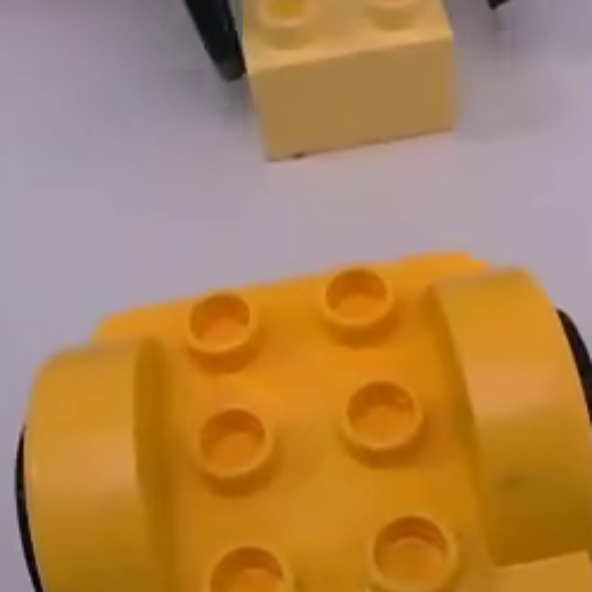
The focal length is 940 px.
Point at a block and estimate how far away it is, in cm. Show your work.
Position in the image: (343, 15)
Edge pixels: (246, 51), (445, 17)
Size in pixels = √((445 − 246)² + (51 − 17)²) = 202 px
Actual size ≈ 3.1 cm
Distance from the camera = focal length × actual size ÷ size in pixels = 940 × 3.1 ÷ 202 = 14.4 cm
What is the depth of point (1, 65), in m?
0.178
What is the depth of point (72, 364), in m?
0.099
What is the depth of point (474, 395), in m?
0.090
